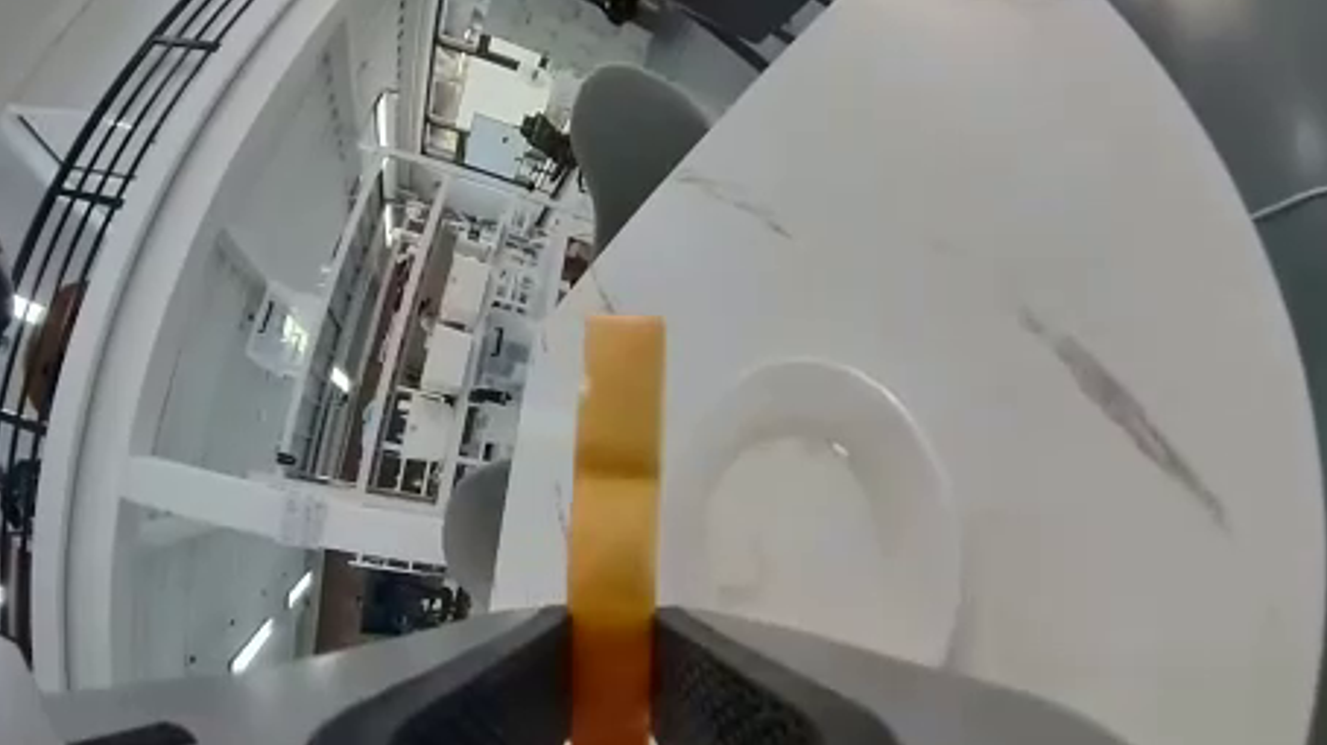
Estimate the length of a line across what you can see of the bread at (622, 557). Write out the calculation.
Actual size ≈ 2.1 cm
Edge pixels: (567, 555), (655, 559)
Apparent size = sqrt((655 - 567)^2 + (559 - 555)^2) = 88 px
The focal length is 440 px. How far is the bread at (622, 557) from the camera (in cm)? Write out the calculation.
Distance = focal length * actual size / apparent size = 440 * 2.1 / 88 = 10.5 cm
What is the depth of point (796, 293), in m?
0.179
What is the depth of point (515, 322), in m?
2.569
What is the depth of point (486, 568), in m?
0.851
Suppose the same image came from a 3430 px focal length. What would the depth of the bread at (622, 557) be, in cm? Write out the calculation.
Distance = focal length * actual size / apparent size = 3430 * 2.1 / 88 = 81.9 cm
